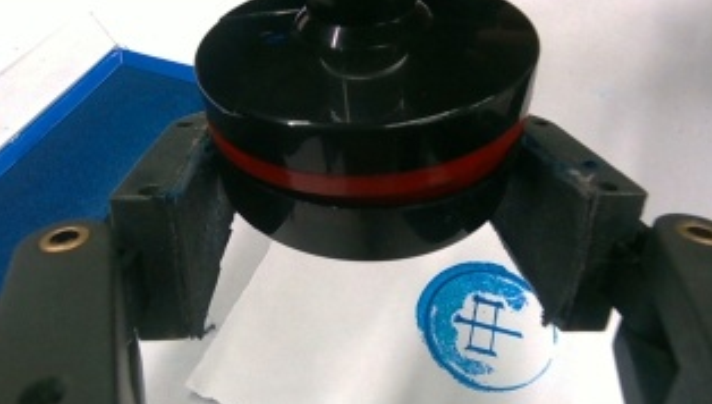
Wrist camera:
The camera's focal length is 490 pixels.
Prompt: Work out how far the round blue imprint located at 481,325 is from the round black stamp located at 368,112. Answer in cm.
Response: 11.5

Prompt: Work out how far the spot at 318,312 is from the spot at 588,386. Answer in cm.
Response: 8.3

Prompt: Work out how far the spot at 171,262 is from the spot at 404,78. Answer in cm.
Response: 4.0

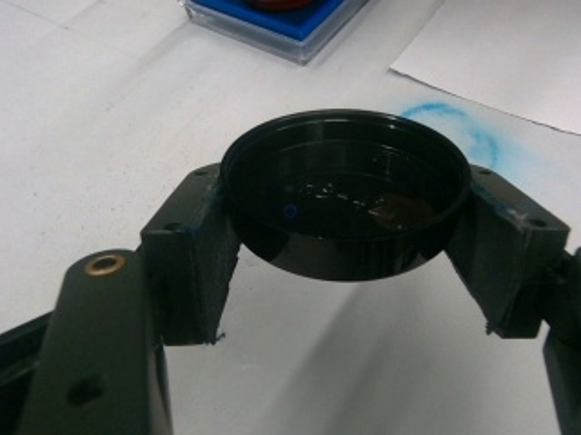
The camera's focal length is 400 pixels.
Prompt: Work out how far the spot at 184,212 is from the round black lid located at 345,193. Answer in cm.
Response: 3.9

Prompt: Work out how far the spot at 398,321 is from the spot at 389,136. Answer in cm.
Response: 6.9

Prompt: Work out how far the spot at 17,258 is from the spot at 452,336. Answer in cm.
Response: 17.5

